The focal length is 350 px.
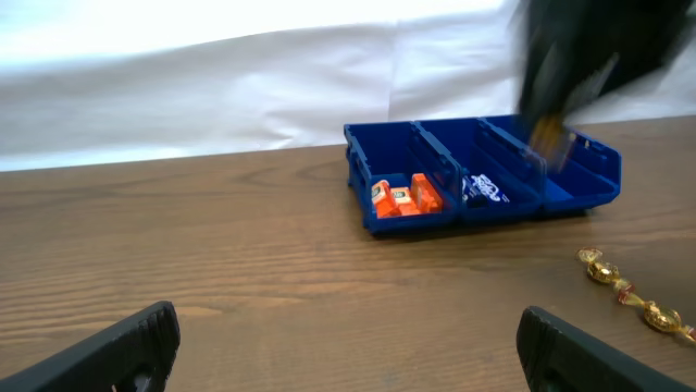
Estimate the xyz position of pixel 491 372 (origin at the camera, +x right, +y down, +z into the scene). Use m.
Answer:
(0.112, 0.131, 0.261)

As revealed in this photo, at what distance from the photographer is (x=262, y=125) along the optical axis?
58.5cm

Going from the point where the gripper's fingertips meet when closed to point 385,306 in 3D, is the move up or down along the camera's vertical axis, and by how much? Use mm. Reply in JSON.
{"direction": "down", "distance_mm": 63}

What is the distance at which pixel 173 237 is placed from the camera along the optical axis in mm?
405

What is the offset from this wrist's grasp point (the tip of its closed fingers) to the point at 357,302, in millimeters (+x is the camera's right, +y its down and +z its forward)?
(15, 60, 225)

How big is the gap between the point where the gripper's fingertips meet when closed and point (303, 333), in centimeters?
21.5

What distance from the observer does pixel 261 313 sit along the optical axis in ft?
1.026

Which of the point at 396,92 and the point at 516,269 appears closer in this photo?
the point at 516,269

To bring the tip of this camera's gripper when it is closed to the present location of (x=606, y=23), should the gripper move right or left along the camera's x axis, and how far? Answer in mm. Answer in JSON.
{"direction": "right", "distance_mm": 131}

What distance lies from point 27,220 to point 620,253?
694 mm

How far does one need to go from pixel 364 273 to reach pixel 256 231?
14.4 cm

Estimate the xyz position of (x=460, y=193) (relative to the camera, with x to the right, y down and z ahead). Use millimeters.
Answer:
(127, -4, 373)

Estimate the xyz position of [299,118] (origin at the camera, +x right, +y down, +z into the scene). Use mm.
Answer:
(-68, -131, 589)

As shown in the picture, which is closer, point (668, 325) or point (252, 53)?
point (668, 325)

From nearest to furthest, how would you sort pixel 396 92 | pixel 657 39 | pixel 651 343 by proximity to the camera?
pixel 657 39 < pixel 651 343 < pixel 396 92

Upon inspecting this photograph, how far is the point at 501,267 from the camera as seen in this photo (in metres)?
0.357

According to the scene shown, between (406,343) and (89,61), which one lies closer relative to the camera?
(406,343)

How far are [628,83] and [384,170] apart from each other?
0.332 m

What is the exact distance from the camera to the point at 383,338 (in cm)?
28.9

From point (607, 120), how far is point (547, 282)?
22.14 inches

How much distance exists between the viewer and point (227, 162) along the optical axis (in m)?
0.573

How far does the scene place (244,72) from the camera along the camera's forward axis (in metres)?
0.537

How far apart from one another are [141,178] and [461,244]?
1.520 ft

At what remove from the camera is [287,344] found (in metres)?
0.285

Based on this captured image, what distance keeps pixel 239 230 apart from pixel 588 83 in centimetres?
35.7

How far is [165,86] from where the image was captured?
20.85 inches

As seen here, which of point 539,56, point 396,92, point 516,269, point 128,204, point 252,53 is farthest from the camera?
point 396,92
